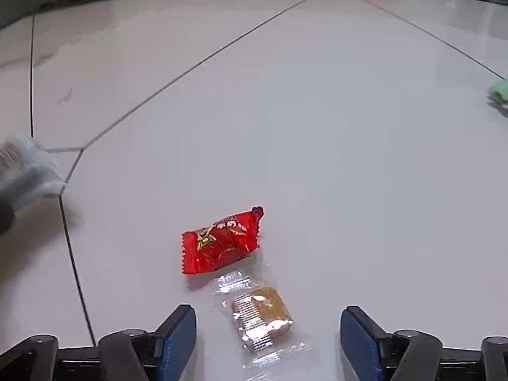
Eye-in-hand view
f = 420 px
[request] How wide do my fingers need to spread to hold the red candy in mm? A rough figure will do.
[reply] 20 mm.
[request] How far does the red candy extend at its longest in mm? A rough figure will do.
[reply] 38 mm.
